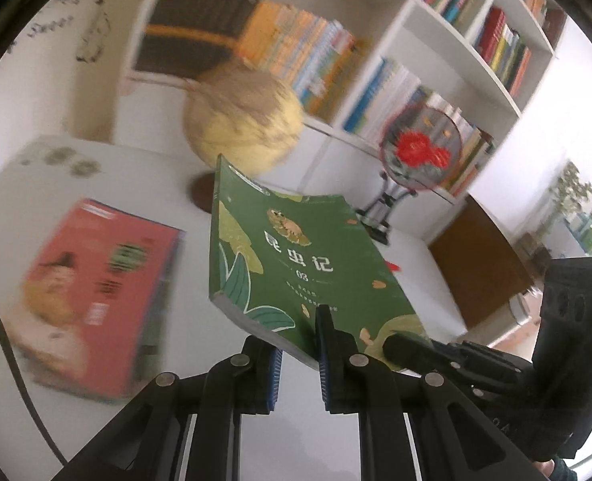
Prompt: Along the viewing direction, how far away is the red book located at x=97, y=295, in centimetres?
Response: About 19.0 cm.

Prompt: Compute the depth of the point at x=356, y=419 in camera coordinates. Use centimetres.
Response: About 26.5 cm.

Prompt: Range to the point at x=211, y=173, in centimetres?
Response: Close to 48.0 cm.

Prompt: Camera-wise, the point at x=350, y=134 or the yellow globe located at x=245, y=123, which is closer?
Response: The yellow globe located at x=245, y=123, I think.

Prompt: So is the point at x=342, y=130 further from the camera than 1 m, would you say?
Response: No.

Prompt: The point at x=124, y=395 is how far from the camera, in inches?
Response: The point at x=124, y=395 sits about 5.8 in away.

